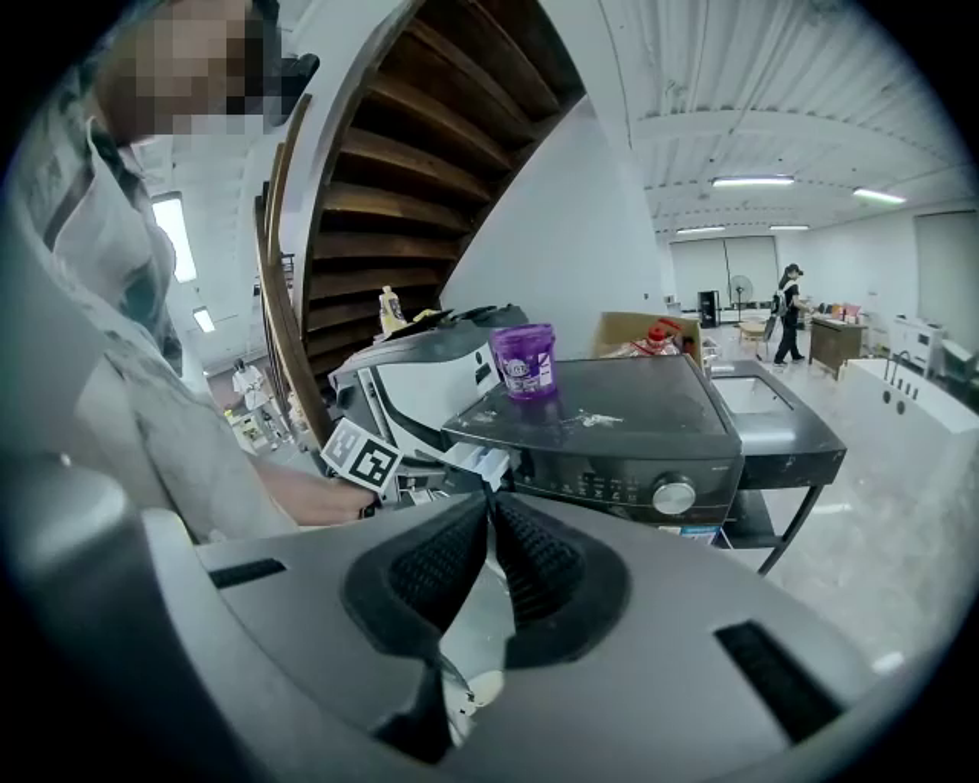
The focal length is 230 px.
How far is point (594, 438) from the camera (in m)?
0.380
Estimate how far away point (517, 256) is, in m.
1.718
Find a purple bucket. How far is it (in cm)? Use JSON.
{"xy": [522, 349], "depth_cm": 55.9}
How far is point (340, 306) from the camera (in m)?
1.544
